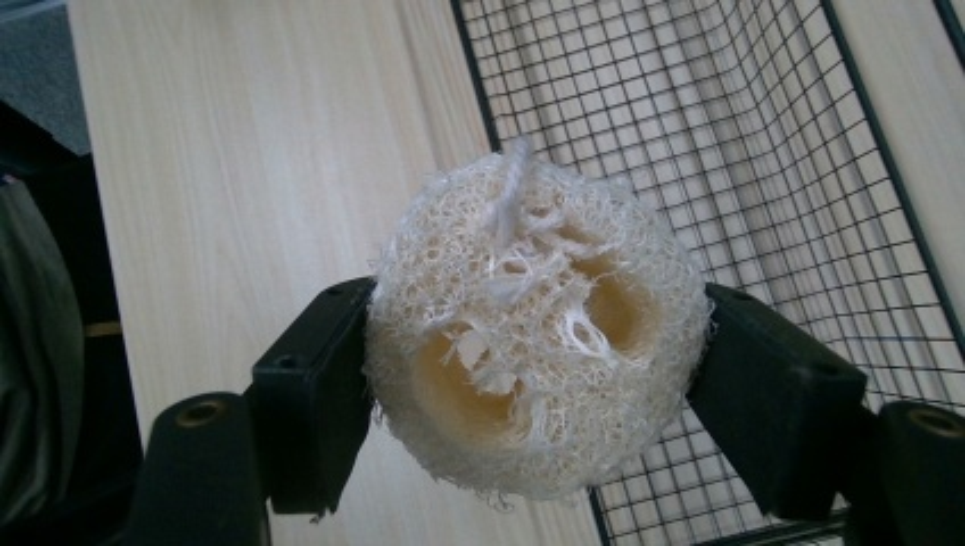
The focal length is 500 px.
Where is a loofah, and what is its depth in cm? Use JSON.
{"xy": [540, 308], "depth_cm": 8.0}
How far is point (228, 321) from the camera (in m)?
0.289
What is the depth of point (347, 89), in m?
0.301
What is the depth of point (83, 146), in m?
1.063
